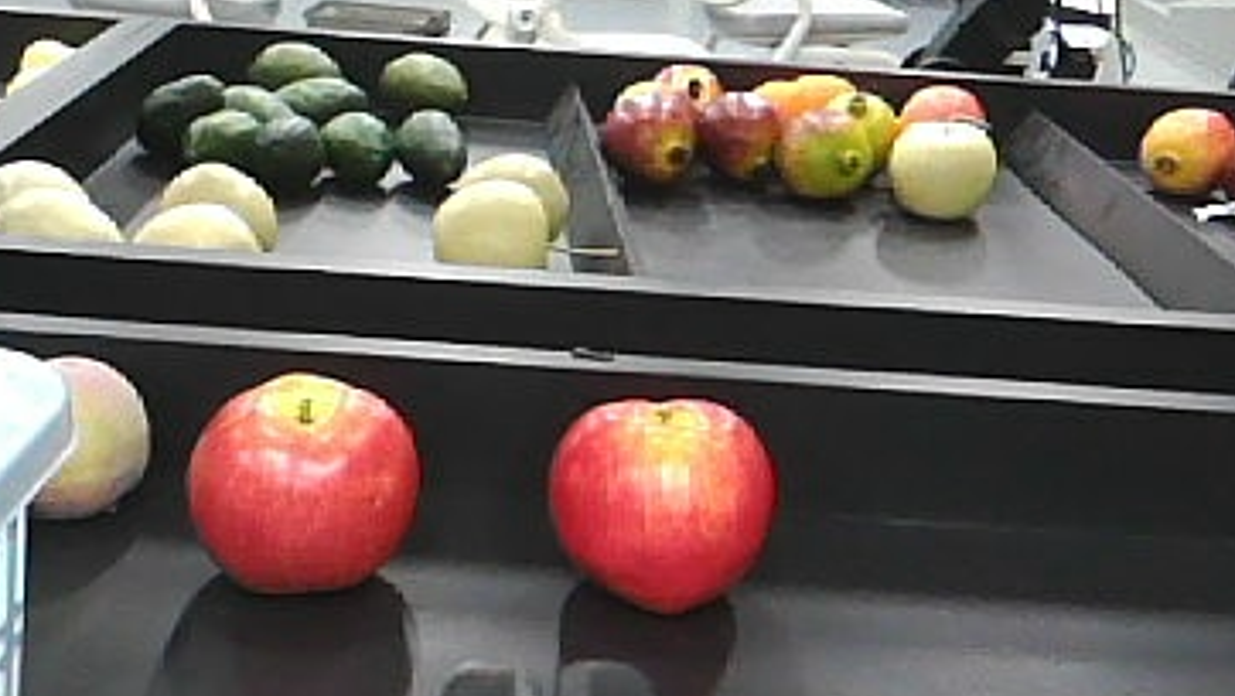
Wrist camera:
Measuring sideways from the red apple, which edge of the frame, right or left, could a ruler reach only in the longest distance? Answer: Right
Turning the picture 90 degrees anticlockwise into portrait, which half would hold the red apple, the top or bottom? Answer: Bottom
